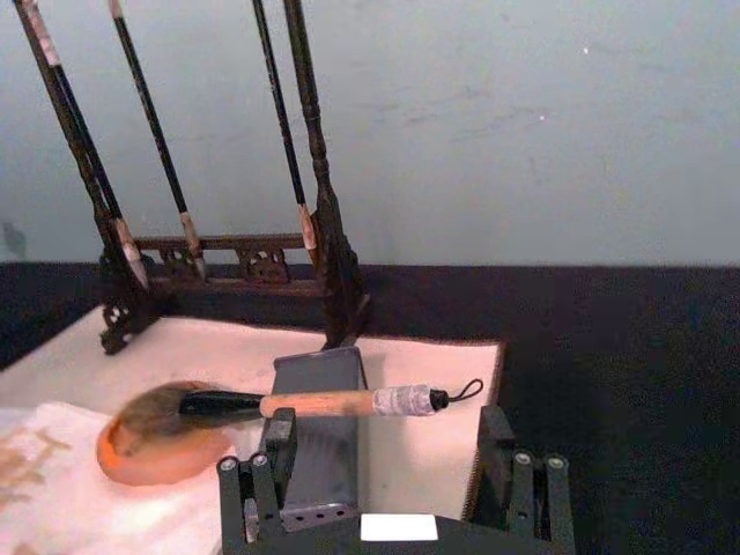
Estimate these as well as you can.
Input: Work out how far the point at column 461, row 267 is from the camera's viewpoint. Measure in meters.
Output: Approx. 0.520m.
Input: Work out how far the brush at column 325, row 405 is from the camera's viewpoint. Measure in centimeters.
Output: Approx. 25.0cm.
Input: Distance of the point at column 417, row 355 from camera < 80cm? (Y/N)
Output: Y.
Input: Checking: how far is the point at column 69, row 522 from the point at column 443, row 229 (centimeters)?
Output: Approx. 42.4cm.
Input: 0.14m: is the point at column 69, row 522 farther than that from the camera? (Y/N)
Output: Y.
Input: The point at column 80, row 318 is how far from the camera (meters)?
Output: Approx. 0.576m.
